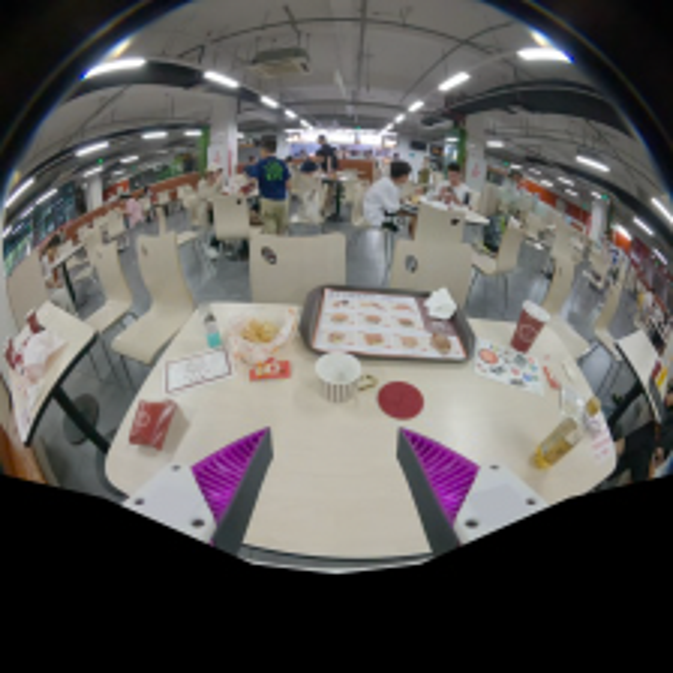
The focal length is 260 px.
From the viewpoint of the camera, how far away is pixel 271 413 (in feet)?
1.47

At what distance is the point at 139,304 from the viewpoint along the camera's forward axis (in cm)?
217.1

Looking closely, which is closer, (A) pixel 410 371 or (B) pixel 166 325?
(A) pixel 410 371

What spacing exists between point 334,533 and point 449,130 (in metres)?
8.19

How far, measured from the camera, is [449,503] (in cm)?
7.5

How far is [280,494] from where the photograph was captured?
13.04 inches

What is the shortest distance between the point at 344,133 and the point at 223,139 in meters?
3.29

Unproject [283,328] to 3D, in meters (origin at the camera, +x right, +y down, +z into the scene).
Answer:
(-0.116, -0.013, 0.555)

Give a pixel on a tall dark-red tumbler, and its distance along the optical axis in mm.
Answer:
[527, 331], 563 mm

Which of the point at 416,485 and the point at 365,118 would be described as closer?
the point at 416,485

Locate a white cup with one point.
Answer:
[338, 374]

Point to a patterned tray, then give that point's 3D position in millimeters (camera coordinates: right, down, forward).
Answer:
(389, 322), at (129, -31, 659)

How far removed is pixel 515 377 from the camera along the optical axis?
0.53 metres

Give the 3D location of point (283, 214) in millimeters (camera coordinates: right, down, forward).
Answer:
(-596, -1323, 2636)

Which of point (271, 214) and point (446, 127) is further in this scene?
point (446, 127)

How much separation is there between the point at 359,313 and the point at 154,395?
0.54 m

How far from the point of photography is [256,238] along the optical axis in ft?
2.81

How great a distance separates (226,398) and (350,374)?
24.3 centimetres

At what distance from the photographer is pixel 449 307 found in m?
0.69

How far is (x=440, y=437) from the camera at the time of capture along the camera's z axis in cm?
41.6
